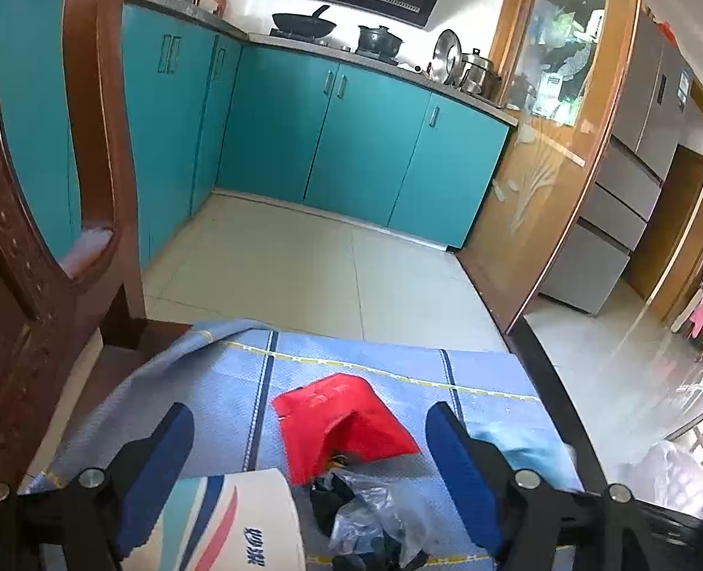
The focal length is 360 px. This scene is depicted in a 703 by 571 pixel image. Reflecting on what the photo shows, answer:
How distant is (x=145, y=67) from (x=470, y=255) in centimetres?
162.3

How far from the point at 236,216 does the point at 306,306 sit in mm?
620

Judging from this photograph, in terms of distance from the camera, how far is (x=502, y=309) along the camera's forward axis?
1403 millimetres

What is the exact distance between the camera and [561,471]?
0.244 metres

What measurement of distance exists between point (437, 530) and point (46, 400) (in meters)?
0.237

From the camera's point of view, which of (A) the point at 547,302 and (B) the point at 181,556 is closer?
(B) the point at 181,556

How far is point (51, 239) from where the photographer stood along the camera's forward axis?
439 mm

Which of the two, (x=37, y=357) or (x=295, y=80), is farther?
(x=295, y=80)

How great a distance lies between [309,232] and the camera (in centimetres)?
152.5

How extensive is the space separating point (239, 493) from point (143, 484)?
0.331 feet

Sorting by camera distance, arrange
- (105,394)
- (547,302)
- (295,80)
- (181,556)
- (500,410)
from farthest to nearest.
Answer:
(547,302) → (295,80) → (500,410) → (105,394) → (181,556)

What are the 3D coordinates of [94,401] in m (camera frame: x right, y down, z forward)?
(-0.179, 0.079, 0.192)

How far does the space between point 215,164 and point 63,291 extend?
1499 mm

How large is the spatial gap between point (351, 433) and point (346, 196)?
1.549 meters

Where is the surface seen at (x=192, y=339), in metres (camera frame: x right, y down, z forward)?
(-0.118, 0.039, 0.243)

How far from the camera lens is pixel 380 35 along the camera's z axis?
145.6cm

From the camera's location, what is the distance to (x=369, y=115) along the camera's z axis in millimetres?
1464

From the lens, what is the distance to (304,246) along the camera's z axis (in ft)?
4.614

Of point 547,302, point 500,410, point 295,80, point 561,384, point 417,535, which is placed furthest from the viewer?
point 547,302

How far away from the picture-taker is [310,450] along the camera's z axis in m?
0.198

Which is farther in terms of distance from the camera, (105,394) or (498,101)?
(498,101)

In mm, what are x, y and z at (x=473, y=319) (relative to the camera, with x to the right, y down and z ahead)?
(489, 129, 1365)

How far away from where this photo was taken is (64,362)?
0.132m
